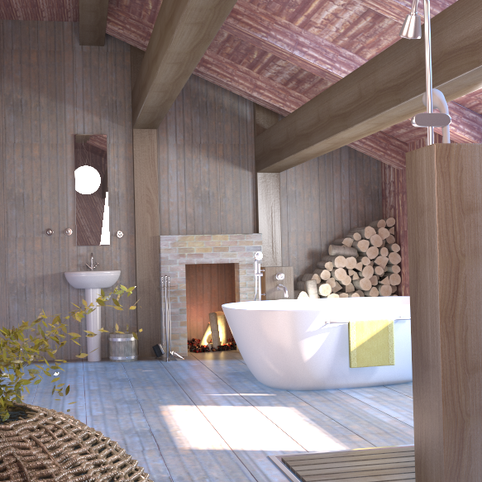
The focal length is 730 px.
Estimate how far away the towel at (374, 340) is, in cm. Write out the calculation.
Endpoints: (371, 320), (371, 366)
True size ~ 35.0 cm
Apparent size = 366 - 320 = 46 px
Depth = focal length * true size / apparent size = 730 * 35.0 / 46 = 555.4 cm
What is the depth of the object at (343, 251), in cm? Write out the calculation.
Endpoints: (328, 249), (358, 253)
True size ~ 33.3 cm
Apparent size = sqrt((358 - 328)**2 + (253 - 249)**2) = 30 px
Depth = focal length * true size / apparent size = 730 * 33.3 / 30 = 810.3 cm
